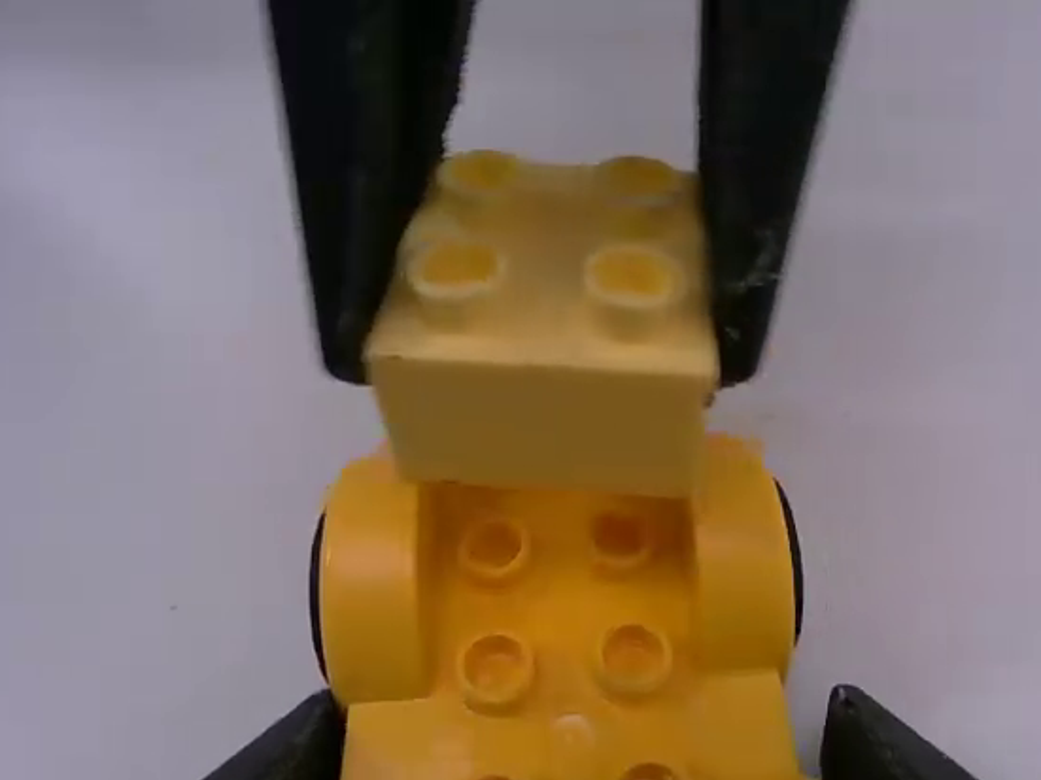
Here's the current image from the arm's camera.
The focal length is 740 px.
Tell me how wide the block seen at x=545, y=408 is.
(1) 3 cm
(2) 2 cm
(1) 3 cm

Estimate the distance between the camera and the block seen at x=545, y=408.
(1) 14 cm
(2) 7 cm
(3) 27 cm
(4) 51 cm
(2) 7 cm

